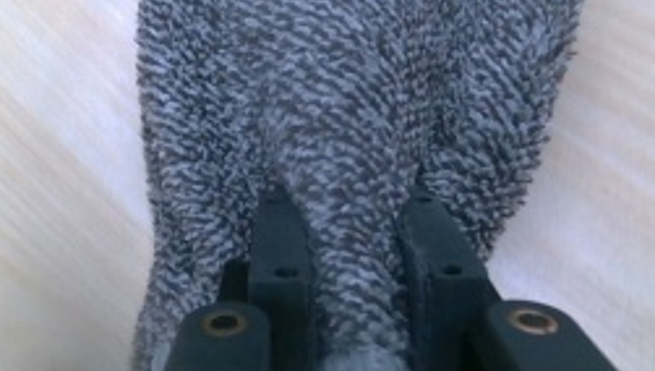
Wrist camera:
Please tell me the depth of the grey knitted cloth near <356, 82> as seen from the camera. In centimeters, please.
~9.5 centimeters

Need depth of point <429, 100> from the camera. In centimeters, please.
~10.0 centimeters

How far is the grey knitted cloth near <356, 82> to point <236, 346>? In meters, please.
~0.049 meters

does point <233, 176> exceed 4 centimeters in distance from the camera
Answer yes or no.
Yes

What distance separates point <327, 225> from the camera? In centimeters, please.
~9.0 centimeters

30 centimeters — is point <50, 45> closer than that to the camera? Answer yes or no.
Yes

